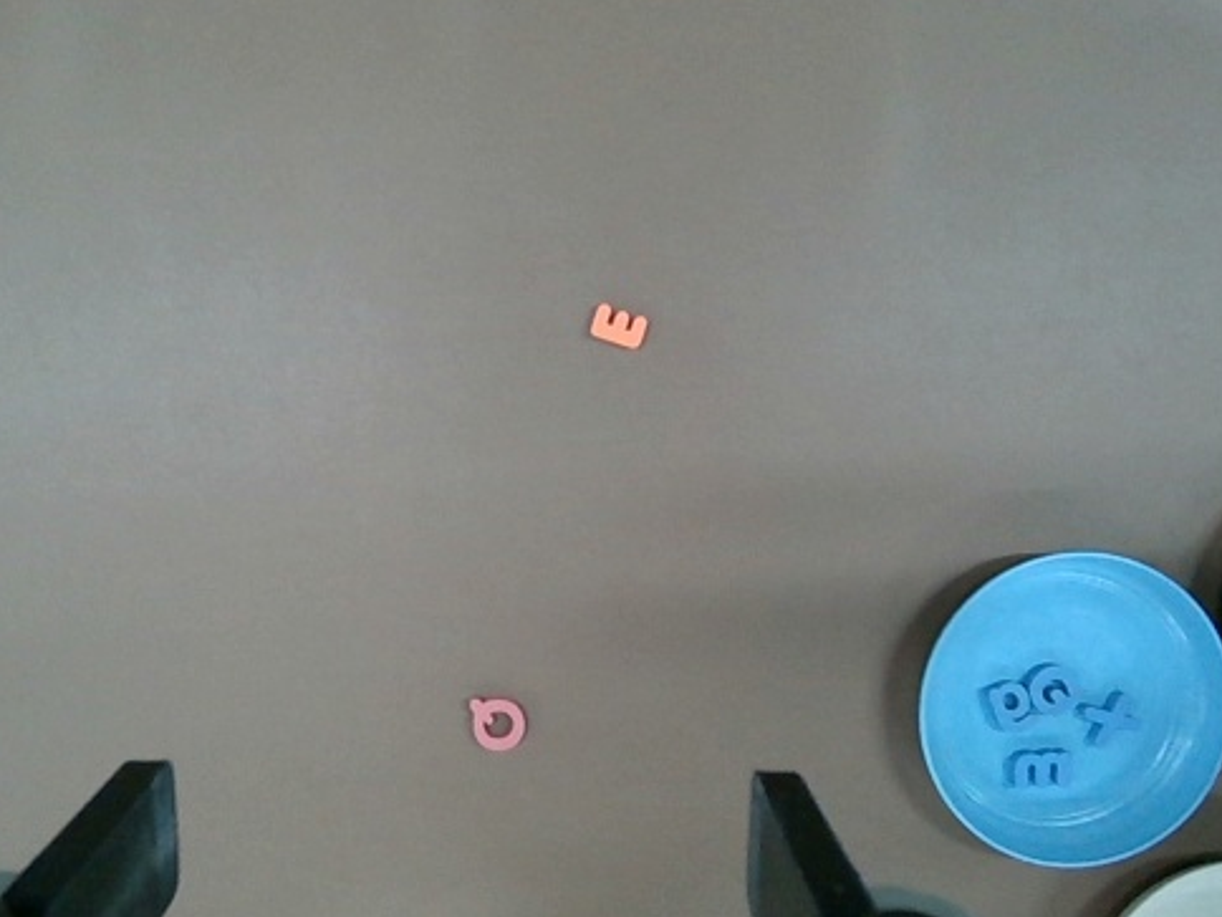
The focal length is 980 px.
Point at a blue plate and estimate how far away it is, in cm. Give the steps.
Pixel: (1175, 653)
Opposite edges: (1079, 551), (1079, 867)
Size in pixels = 867 − 551 = 316 px
Physical size ≈ 20.0 cm
Distance = focal length × physical size / size in pixels = 980 × 20.0 / 316 = 62.0 cm
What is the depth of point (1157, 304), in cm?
61.9
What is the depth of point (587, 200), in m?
0.608
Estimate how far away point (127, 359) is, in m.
0.606
